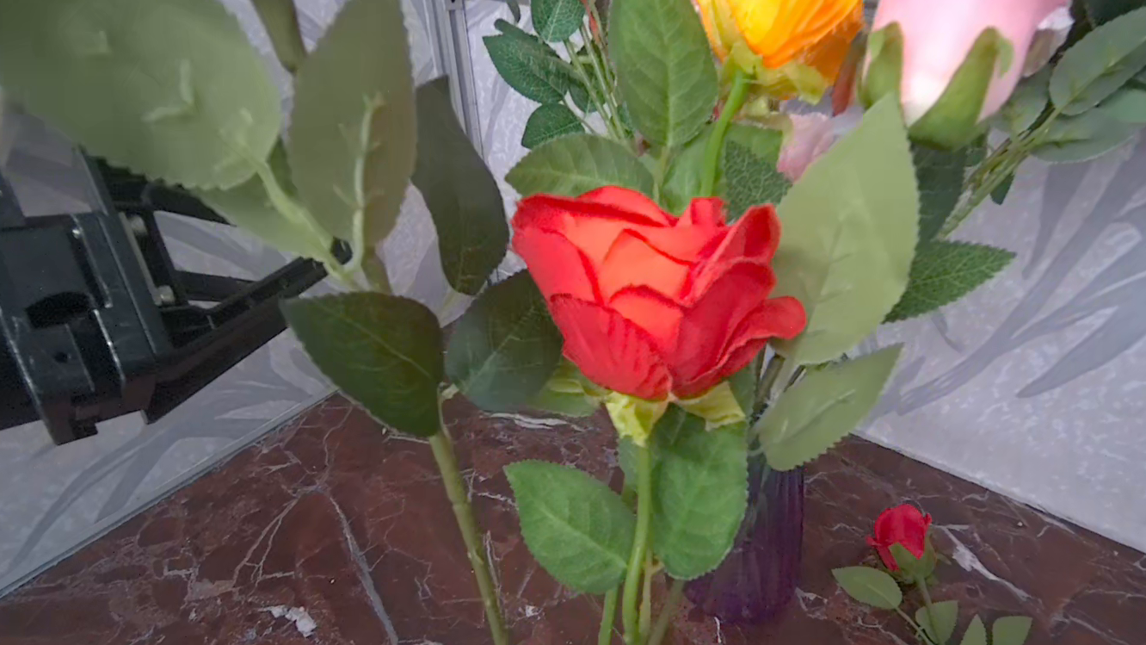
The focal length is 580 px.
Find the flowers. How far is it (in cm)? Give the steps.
Position in the image: (656, 294)
Edge pixels: (547, 305), (775, 278)
Apparent span = sqrt((775 - 547)^2 + (305 - 278)^2) = 230 px
Real span: about 5.8 cm
Distance = focal length * real span / apparent span = 580 * 5.8 / 230 = 14.6 cm
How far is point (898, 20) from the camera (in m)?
0.150
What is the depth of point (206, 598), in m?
0.487
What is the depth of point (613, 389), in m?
0.156
